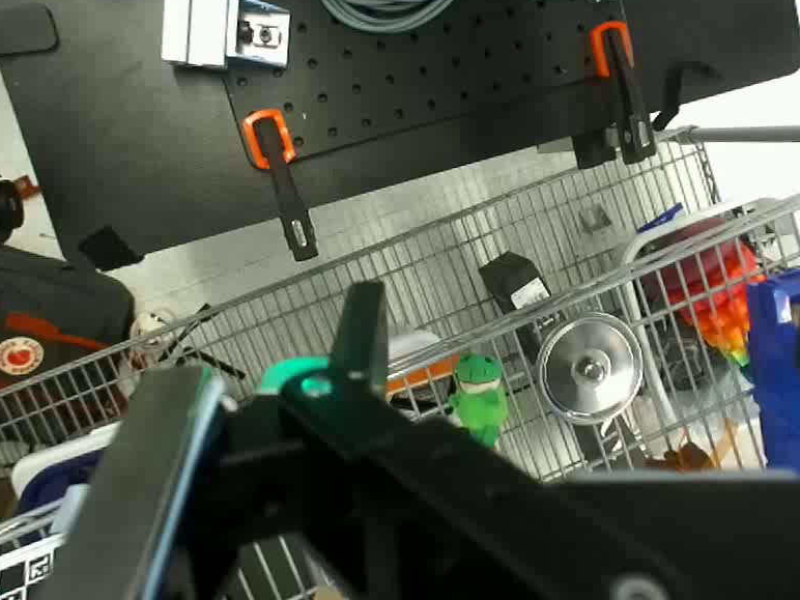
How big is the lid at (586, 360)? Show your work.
Actual span ~ 9.2 cm
Edge pixels: (567, 320), (614, 415)
Span in pixels = sqrt((614 - 567)**2 + (415 - 320)**2) = 106 px
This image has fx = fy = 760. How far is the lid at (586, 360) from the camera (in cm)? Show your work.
Distance = focal length * actual span / span in pixels = 760 * 9.2 / 106 = 66.0 cm
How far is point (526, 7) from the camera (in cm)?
59.5
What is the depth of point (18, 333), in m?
1.13
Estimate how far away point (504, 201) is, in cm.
134.1
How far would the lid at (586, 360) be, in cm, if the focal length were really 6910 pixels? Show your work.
Distance = focal length * actual span / span in pixels = 6910 * 9.2 / 106 = 599.7 cm
